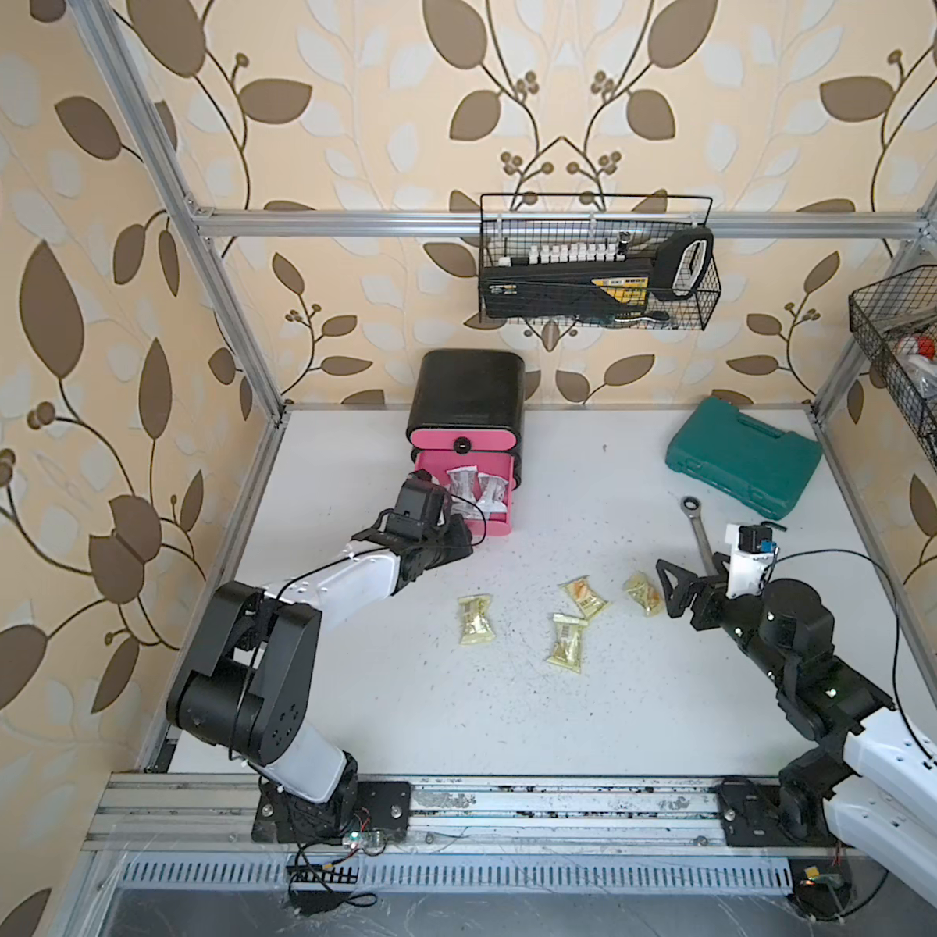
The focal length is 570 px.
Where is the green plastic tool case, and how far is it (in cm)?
(767, 465), 109.2 cm
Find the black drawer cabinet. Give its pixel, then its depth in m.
(475, 400), 1.013 m
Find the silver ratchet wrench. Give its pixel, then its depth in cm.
(690, 505), 106.6 cm
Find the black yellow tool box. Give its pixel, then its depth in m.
(593, 287), 0.842 m
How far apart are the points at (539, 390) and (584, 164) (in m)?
0.472
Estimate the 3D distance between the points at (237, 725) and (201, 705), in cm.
3.6
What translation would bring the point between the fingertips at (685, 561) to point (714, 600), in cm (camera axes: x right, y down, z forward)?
0.6, 3.2, -10.3
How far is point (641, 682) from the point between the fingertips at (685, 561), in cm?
20.6
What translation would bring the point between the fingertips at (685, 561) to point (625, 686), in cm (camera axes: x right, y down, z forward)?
-7.4, 19.8, 5.4
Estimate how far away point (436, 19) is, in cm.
74.5
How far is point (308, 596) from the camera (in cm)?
51.8
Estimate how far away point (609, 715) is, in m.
0.840
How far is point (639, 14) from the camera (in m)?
0.735
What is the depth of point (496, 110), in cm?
82.2
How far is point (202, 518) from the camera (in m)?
1.010
